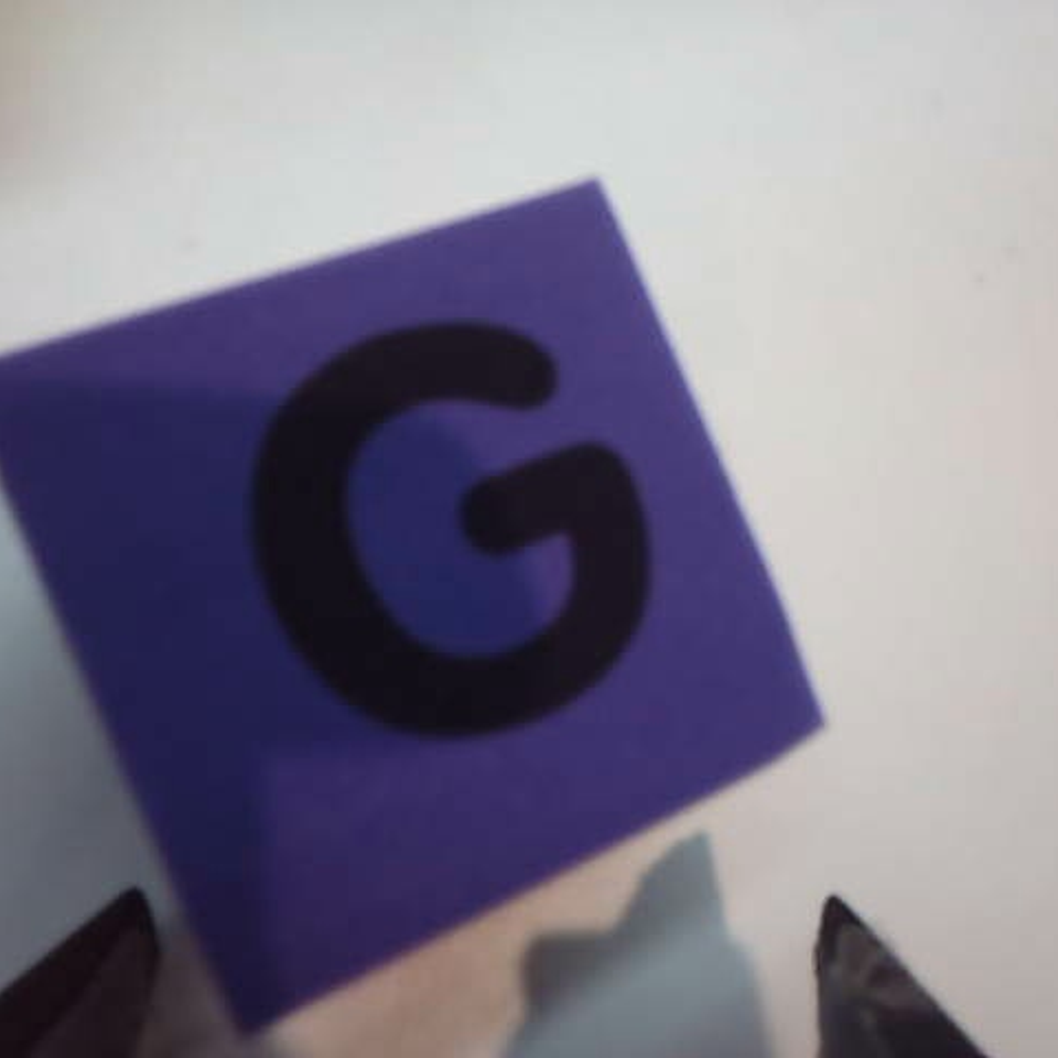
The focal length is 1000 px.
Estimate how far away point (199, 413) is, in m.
0.072
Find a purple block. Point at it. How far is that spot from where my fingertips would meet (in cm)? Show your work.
Where the fingertips would meet: pixel (480, 932), depth: about 9.5 cm
Purple block: pixel (386, 530), depth: about 7.4 cm
Forward = object depth - fingertip depth = 7.4 - 9.5 = -2.1 cm
Right of the fingertips: about -0.5 cm
Down from the fingertips: about -3.8 cm
Straight-line distance = sqrt(forward^2 + right^2 + down^2) = sqrt((-2.1)^2 + (-0.5)^2 + (-3.8)^2) = 4.4 cm
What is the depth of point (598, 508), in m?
0.078
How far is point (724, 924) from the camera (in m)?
0.127
